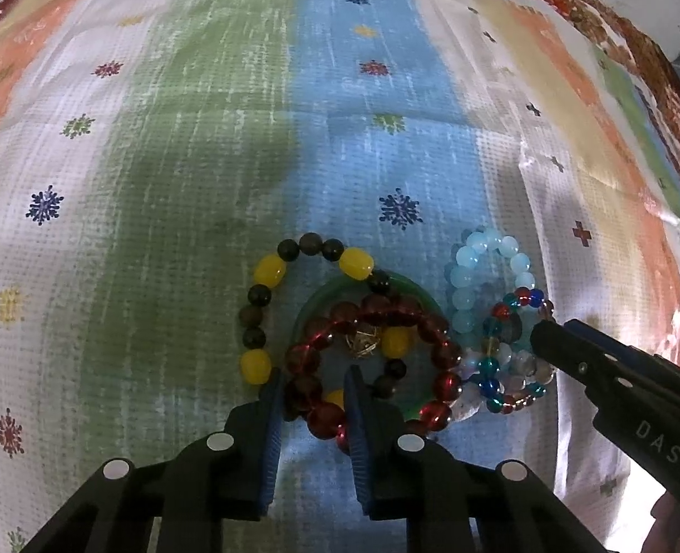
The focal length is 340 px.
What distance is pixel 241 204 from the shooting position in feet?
0.501

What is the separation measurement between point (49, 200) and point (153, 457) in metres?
0.138

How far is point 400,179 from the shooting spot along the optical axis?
175 millimetres

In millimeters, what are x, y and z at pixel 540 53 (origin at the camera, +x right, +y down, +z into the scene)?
(255, -280, 305)

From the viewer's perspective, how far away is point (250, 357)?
0.127 meters

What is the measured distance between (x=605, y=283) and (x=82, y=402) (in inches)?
12.27

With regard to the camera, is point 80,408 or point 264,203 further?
point 264,203

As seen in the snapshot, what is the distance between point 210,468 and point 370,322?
3.66 inches

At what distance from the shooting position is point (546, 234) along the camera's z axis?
187 millimetres

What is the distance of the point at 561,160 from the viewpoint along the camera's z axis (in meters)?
0.219

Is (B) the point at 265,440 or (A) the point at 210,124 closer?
(B) the point at 265,440

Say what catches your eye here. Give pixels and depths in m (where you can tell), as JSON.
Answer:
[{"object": "small gold charm", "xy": [363, 344], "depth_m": 0.140}, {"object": "multicoloured bead bracelet", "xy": [492, 375]}, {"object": "red bead bracelet", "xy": [442, 352]}, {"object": "pale blue bead bracelet", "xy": [464, 269]}, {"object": "striped cloth", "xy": [142, 152], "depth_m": 0.149}, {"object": "green bangle", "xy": [309, 308]}]

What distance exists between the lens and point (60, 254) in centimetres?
12.0

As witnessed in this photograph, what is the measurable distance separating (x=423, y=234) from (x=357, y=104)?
0.294 feet

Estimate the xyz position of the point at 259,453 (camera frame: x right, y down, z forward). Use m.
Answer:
(-0.018, 0.041, 0.070)

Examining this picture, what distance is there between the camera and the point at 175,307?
13.0 cm

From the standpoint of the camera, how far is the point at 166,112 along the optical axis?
16.0 cm

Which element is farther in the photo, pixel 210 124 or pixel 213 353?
pixel 210 124
